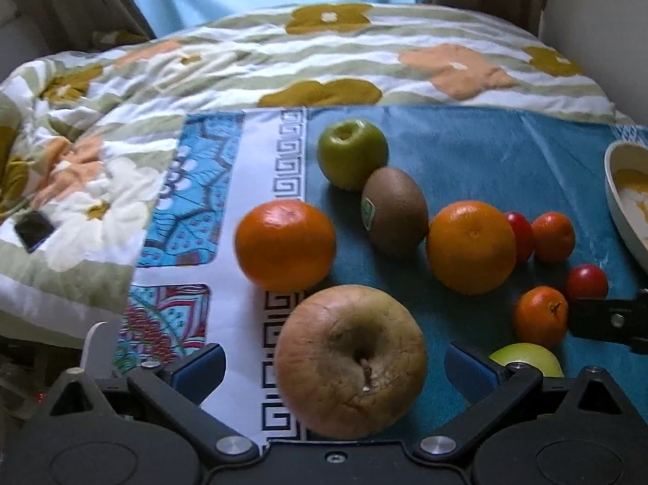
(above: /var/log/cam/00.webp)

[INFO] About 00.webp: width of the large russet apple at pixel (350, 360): 70 mm
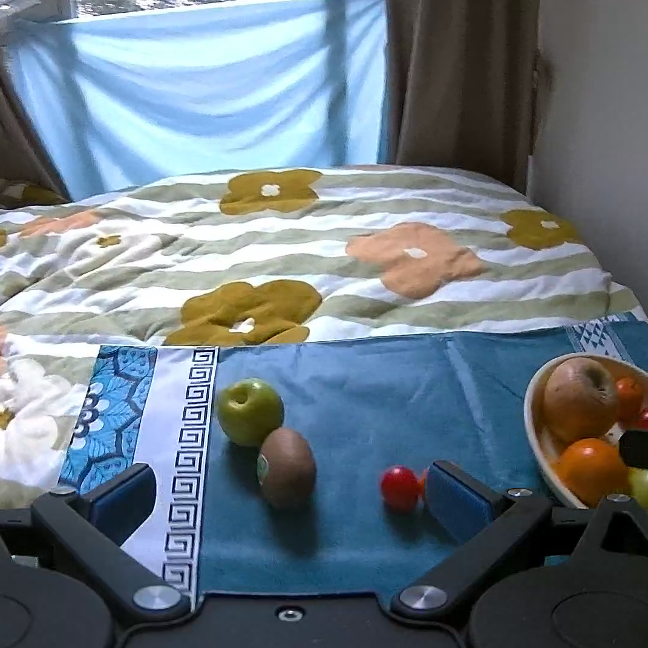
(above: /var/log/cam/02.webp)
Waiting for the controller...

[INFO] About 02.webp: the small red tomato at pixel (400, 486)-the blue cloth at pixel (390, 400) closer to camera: the small red tomato
